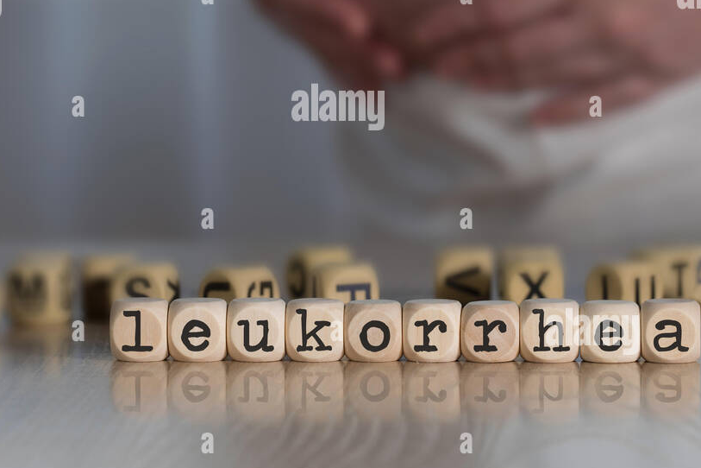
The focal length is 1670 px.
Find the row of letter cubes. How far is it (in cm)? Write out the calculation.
Location: (405, 329)
Endpoints: (109, 329), (697, 333)
Apparent size = √((697 - 109)² + (333 - 329)²) = 588 px
True size ≈ 10.2 cm
Distance from the camera = focal length × true size / apparent size = 1670 × 10.2 / 588 = 29.0 cm
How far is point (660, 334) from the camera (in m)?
0.29
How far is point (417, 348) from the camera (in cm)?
29.0
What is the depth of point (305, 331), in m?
0.29
